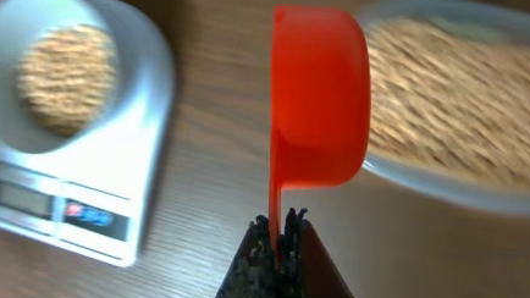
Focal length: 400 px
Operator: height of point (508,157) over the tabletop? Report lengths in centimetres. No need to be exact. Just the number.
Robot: 5
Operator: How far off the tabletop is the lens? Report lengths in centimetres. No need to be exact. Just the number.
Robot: 33
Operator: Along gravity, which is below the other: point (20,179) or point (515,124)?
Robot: point (20,179)
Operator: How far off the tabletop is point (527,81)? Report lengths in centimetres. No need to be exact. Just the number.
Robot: 5
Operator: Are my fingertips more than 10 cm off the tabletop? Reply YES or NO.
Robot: YES
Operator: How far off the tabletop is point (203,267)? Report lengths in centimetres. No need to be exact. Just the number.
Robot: 0
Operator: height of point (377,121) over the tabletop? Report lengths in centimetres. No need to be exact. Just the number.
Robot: 6
